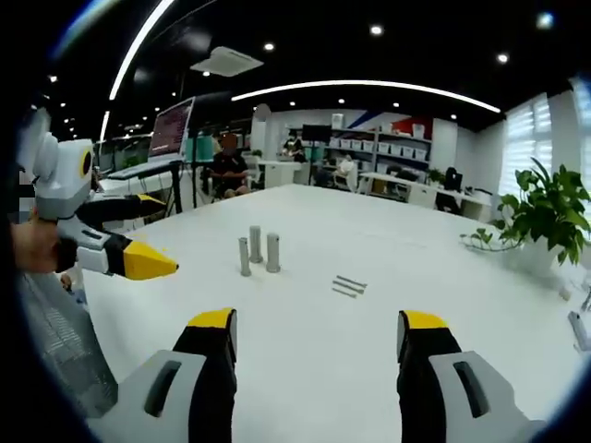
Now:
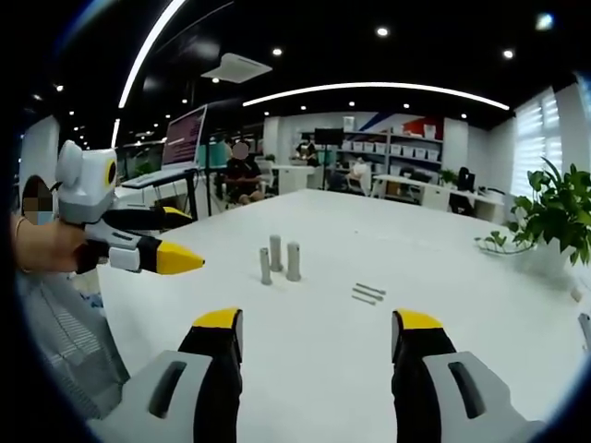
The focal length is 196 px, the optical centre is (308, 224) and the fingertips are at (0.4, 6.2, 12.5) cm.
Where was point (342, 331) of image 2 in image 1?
[322, 324]
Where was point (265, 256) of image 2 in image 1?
[244, 246]
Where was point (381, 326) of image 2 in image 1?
[364, 320]
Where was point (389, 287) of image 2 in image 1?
[371, 280]
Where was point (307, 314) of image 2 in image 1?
[286, 306]
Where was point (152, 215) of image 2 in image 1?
[128, 203]
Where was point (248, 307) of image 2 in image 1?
[236, 304]
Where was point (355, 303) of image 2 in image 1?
[336, 296]
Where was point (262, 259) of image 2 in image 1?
[241, 250]
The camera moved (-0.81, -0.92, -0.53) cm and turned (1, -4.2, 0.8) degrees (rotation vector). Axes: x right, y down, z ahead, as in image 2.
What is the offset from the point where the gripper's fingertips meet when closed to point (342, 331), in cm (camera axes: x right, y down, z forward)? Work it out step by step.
Match in image 1: (322, 324)
Lens distortion: too large to triangulate
Estimated depth ≈ 21.8 cm
Right of the camera ≈ 4.3 cm
Down from the camera ≈ 13.6 cm
From the fingertips = (right, down, depth) - fingertips = (4.3, 13.6, 21.8) - (0.4, 6.2, 12.5) = (3.9, 7.4, 9.3) cm
Is that point where the fingertips would close? no
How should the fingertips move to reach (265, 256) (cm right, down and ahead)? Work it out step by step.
Match in image 1: (244, 246)
Lens distortion: small
Corrected for the turn = (244, 246) rotated by (-1, 4.2, -0.8) degrees = (260, 250)
Shift in y = 250 - 256 = -6 px, too small to triangulate
Estimated depth ≈ 29.6 cm
Right of the camera = (x - centre x) * depth / focal length = (265 - 308) * 29.6 / 196 = -6.5 cm
Down from the camera = (y - centre y) * depth / focal length = (256 - 224) * 29.6 / 196 = 4.8 cm
From the fingertips = (right, down, depth) - fingertips = (-6.5, 4.8, 29.6) - (0.4, 6.2, 12.5) = (-6.9, -1.4, 17.1) cm
Is that point where the fingertips would close? no
